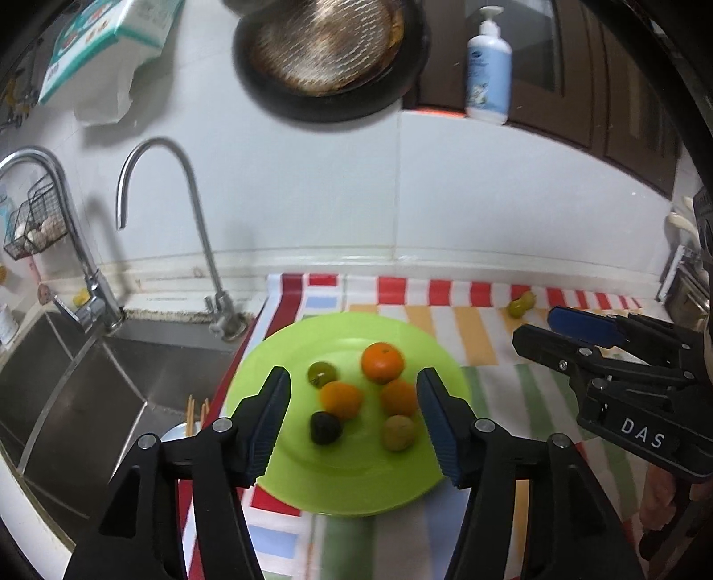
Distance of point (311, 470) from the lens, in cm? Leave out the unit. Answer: 18.2
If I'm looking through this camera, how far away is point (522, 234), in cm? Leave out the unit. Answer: 34.8
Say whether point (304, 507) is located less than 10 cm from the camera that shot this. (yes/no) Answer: no
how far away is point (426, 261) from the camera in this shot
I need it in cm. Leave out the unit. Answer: 38.2
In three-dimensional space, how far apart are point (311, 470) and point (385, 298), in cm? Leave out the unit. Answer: 25.1
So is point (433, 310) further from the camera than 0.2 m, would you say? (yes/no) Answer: yes
